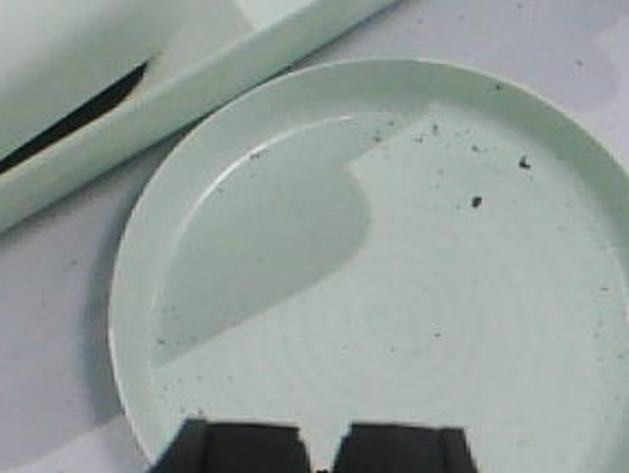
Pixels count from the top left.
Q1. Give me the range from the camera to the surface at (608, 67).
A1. 40.6 centimetres

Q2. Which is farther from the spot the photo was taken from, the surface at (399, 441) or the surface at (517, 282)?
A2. the surface at (517, 282)

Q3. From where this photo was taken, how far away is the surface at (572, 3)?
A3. 41.8 centimetres

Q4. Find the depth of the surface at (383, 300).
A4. 36.3 centimetres

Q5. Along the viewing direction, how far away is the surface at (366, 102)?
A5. 38.9 centimetres

